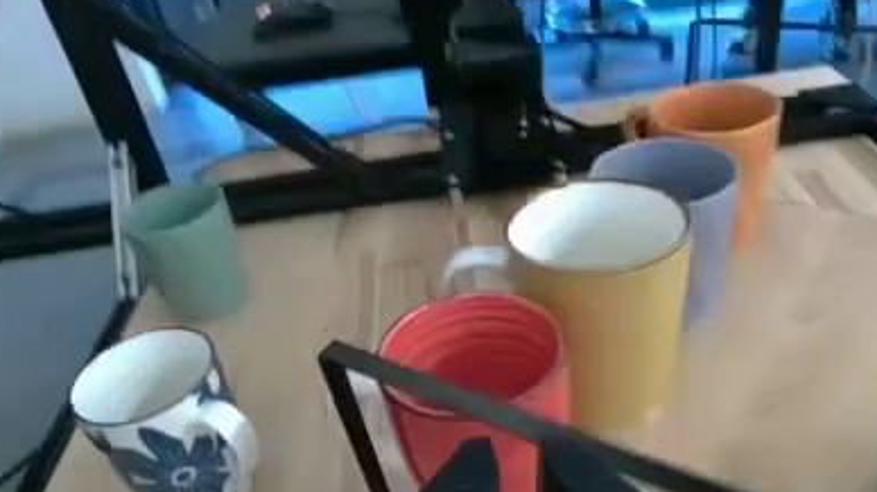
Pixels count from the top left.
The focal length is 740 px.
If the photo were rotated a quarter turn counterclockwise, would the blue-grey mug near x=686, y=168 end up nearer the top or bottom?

top

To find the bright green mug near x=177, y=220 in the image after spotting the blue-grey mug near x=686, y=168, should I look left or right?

left

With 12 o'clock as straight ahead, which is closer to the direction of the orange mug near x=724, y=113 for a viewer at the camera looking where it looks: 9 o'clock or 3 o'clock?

3 o'clock

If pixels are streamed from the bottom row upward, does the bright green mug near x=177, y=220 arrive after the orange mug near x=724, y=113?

no

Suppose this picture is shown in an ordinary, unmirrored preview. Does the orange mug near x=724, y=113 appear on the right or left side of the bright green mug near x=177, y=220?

right

